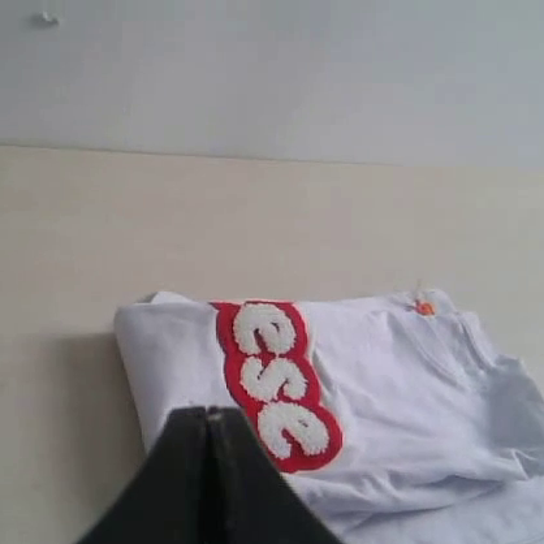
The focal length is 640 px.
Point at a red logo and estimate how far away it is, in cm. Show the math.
Pixel: (262, 335)
Opposite edges: (248, 302), (305, 469)
Span in the image = √((305 − 248)² + (469 − 302)²) = 176 px
Real span ≈ 11.8 cm
Depth = focal length × real span ÷ span in the image = 640 × 11.8 ÷ 176 = 42.9 cm
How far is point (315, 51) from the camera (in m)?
0.637
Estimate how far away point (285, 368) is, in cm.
43.7
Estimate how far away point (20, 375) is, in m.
0.423
